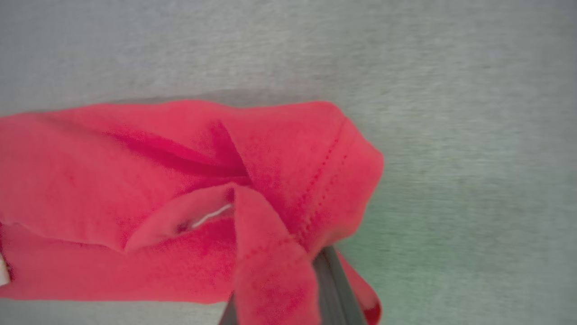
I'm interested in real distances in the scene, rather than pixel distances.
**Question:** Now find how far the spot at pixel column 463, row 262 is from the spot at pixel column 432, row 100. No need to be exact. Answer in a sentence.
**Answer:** A straight line from the spot at pixel column 432, row 100 to the spot at pixel column 463, row 262 would be 8 centimeters long.

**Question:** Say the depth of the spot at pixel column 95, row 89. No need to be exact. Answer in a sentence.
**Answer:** From the lens, the spot at pixel column 95, row 89 is about 15 centimeters away.

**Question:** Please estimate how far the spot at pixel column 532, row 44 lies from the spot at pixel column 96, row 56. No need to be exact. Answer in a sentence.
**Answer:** A straight line from the spot at pixel column 532, row 44 to the spot at pixel column 96, row 56 would be 26 centimeters long.

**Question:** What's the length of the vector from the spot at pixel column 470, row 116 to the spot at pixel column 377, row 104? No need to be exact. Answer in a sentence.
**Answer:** distance from the spot at pixel column 470, row 116 to the spot at pixel column 377, row 104 is roughly 5 centimeters

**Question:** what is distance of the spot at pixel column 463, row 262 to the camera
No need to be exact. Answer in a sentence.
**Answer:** The spot at pixel column 463, row 262 sits 11 centimeters from the camera.

